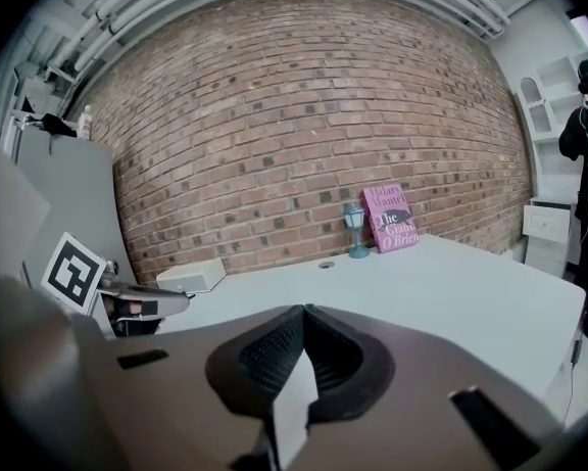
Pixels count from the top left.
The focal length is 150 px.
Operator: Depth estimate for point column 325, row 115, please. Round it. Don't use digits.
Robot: forty-nine centimetres
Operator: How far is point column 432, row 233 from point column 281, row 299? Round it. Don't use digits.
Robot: seventy-three centimetres
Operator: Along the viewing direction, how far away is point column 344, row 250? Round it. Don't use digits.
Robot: fifty-nine centimetres
